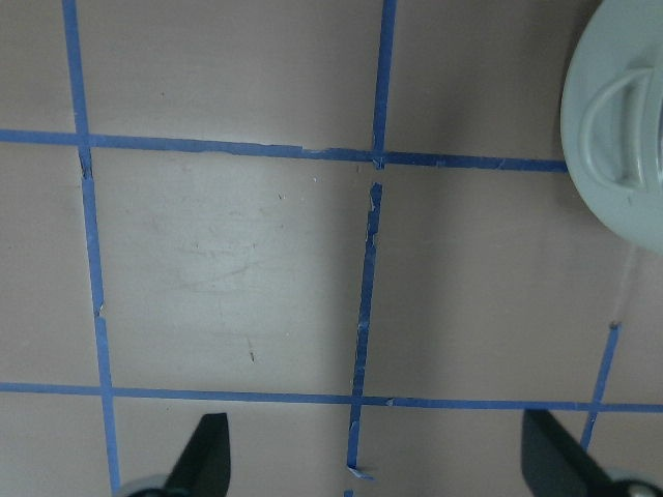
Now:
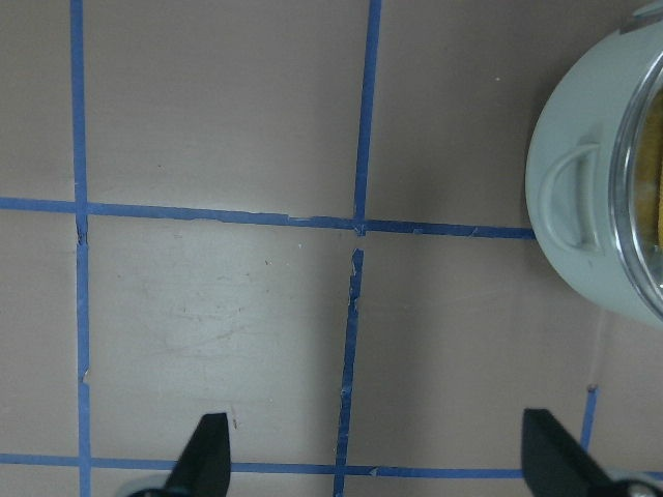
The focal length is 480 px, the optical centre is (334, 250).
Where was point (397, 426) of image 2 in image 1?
[413, 360]
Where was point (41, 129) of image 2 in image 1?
[34, 53]
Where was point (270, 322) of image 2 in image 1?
[285, 258]
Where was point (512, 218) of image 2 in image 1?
[543, 151]
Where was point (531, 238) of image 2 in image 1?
[563, 171]
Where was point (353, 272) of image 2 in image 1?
[371, 207]
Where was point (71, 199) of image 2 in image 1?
[72, 130]
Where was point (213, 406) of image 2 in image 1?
[230, 340]
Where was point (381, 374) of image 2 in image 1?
[398, 310]
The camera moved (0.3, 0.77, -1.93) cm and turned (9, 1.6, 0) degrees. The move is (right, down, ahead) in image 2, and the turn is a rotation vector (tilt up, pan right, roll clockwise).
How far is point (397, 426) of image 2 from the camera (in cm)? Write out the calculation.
In image 1: (413, 360)
Lens distortion: small
With the camera's turn undone = (413, 360) rotated by (-9, -1.6, 0) degrees = (403, 442)
Shift in y = 442 - 426 = 16 px
Pixels from centre = 442 - 250 = 192 px
Depth = (focal length * move down - pixels from centre * move ahead) / shift = (480 * 0.77 - 192 * (-1.93)) / 16 = (369.6 - (-370.56)) / 16 = 740.16 / 16 = 46.3 cm
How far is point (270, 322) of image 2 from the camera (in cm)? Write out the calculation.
In image 1: (285, 258)
Lens distortion: small
With the camera's turn undone = (285, 258) rotated by (-9, -1.6, 0) degrees = (271, 334)
Shift in y = 334 - 322 = 12 px
Pixels from centre = 334 - 250 = 84 px
Depth = (focal length * move down - pixels from centre * move ahead) / shift = (480 * 0.77 - 84 * (-1.93)) / 12 = (369.6 - (-162.12)) / 12 = 531.72 / 12 = 44.3 cm
